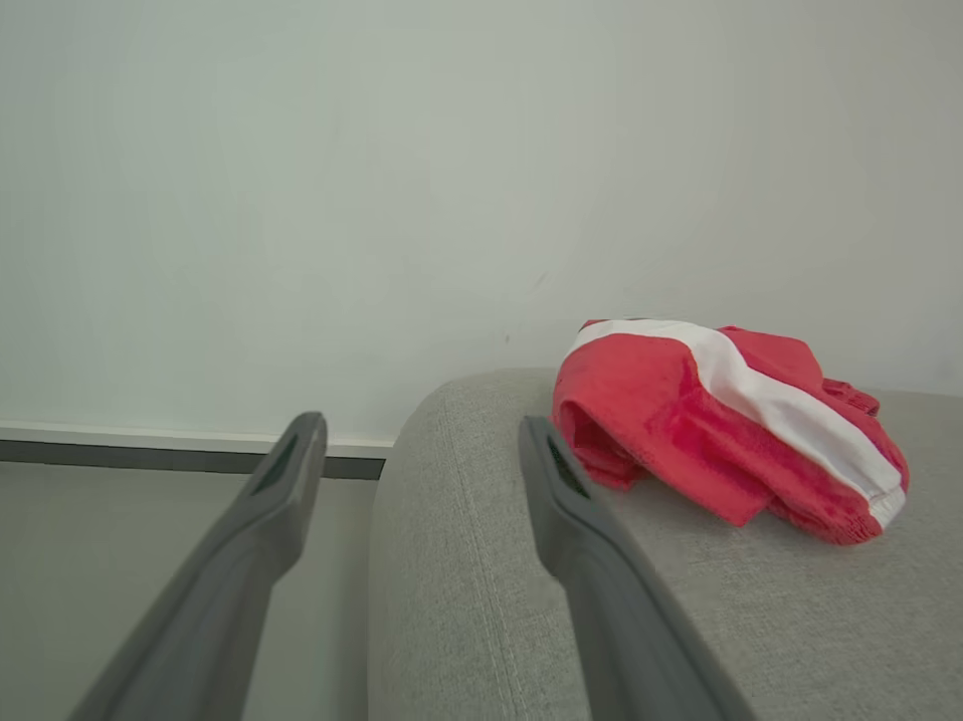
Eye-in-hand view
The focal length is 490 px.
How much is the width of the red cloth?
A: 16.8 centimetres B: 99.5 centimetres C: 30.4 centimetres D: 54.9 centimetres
A

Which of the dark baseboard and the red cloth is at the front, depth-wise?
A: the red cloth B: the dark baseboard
A

